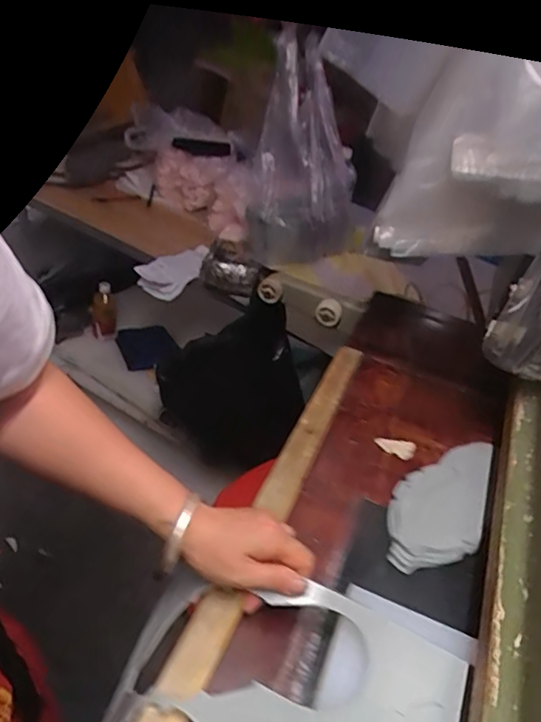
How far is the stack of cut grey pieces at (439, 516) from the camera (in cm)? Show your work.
Edges: (452, 448), (452, 563)
Real size ≈ 12.4 cm
Size in pixels = 563 − 448 = 115 px
Focal length ≈ 530 px
Depth = focal length × real size / size in pixels = 530 × 12.4 / 115 = 57.1 cm
